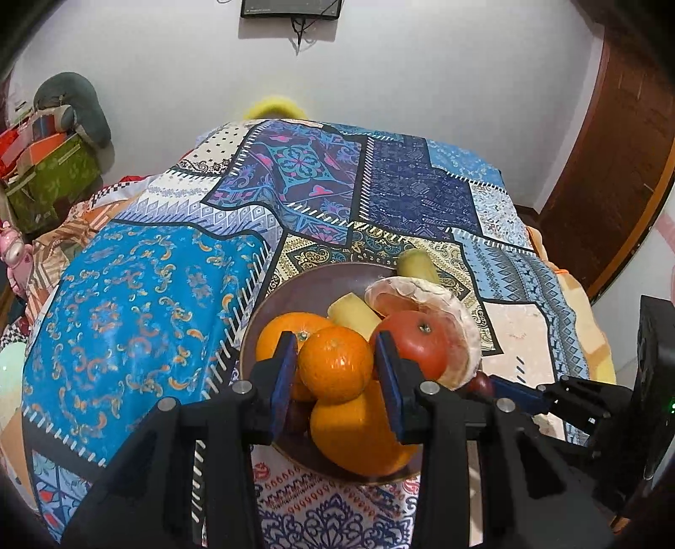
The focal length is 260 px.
<question>At what distance from the camera does point (304, 463) appear? In centimetres, please. Spell it out.</question>
<answer>thirteen centimetres</answer>
<question>How far are point (544, 165) and point (304, 463) from each other? In centimetres, please. Spell it out.</question>
<answer>two hundred twenty-eight centimetres</answer>
<question>Tell me the distance between point (502, 258) and point (526, 184). In centimetres, please. Spell it out.</question>
<answer>one hundred eighty-five centimetres</answer>
<question>Using depth, how far is point (277, 256) from point (543, 212)? In centimetres, please. Spell it out.</question>
<answer>two hundred twenty-six centimetres</answer>
<question>Can you tell me whether point (207, 289) or point (543, 212) is closer to the camera?</question>
<answer>point (207, 289)</answer>
<question>Distance of point (277, 256) from the lens? In centimetres, please. Spell it out.</question>
<answer>twenty-six centimetres</answer>
